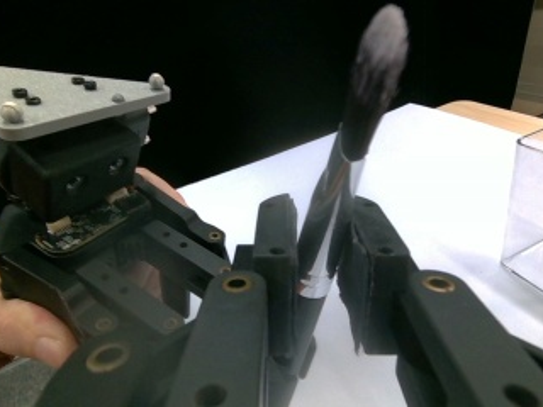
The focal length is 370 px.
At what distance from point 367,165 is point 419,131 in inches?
4.14

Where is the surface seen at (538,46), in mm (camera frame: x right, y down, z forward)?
(980, -576, 1309)

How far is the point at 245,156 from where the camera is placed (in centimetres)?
82.3

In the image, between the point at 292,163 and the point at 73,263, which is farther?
the point at 292,163

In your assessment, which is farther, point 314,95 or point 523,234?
point 314,95

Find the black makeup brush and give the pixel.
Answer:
(348,144)

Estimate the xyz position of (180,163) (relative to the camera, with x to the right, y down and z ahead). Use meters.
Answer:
(-0.186, -0.082, 0.766)

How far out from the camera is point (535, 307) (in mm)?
232

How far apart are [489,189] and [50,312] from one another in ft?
1.18

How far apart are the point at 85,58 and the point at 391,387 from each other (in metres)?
0.66

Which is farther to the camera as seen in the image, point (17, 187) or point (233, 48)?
point (233, 48)

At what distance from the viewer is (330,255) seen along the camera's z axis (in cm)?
8.7

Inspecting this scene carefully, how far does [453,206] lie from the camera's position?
33.5 cm

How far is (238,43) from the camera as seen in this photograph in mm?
716

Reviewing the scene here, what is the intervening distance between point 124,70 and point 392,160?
1.614 feet

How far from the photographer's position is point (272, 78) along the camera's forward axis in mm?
775

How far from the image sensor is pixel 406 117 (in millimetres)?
520

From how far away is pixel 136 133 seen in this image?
0.15m
